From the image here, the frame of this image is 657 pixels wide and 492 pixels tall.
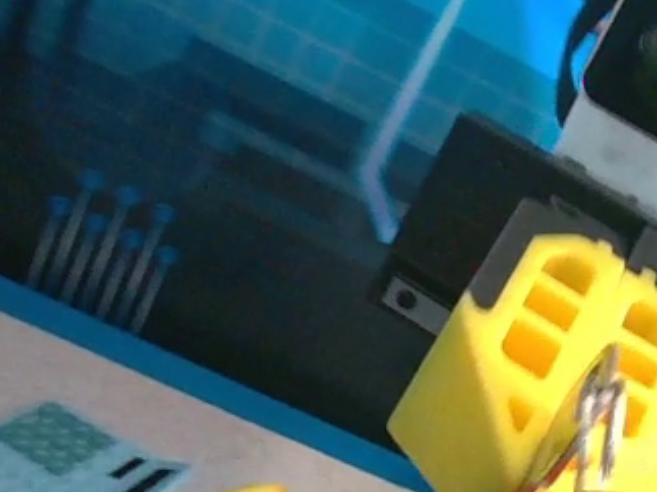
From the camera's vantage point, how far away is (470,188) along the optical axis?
19.3 centimetres

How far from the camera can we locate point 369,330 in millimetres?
785

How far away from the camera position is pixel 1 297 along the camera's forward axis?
0.792 metres

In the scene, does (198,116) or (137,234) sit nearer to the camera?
(198,116)

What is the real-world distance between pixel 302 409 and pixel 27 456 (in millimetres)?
301

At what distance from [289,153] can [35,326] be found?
0.290 meters

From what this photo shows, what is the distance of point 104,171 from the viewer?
2.505ft

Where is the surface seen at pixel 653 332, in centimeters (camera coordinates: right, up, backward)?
(6.6, -1.8, -15.5)

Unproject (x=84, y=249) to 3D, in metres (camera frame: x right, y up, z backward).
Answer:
(-0.233, -0.003, -0.795)

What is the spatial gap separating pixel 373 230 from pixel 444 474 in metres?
0.611

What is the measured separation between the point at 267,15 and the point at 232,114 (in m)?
0.095

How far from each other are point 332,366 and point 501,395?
0.678 m

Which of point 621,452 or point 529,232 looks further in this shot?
point 529,232

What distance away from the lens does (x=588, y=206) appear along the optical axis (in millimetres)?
179

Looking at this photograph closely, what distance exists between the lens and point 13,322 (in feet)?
2.457

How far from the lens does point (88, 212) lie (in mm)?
780

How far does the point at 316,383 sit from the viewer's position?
0.814m

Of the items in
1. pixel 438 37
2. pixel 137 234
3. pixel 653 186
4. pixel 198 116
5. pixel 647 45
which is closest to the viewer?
pixel 647 45

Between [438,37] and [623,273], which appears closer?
[623,273]

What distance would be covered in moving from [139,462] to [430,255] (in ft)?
1.558

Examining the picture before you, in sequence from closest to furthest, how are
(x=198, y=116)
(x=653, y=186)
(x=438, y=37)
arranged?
(x=653, y=186) → (x=438, y=37) → (x=198, y=116)

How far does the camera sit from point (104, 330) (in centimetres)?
81.1

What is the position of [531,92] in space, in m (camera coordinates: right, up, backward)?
(0.179, 0.135, -0.680)
